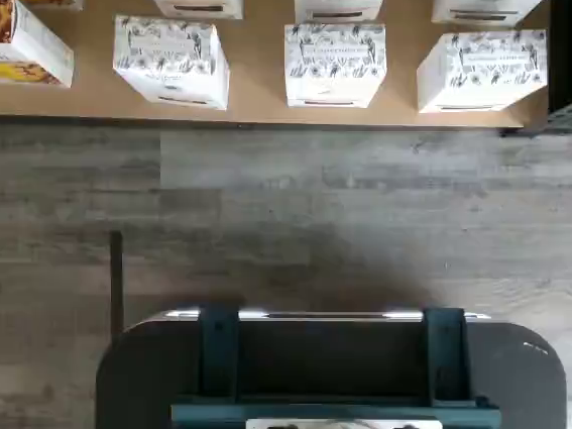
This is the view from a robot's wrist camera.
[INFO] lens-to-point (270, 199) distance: 39.5 in.
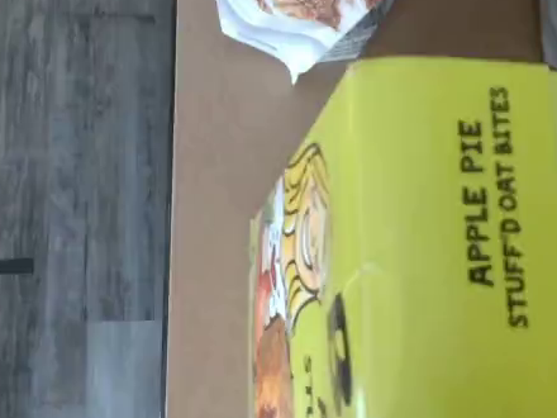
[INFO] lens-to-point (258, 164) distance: 11.3 in.
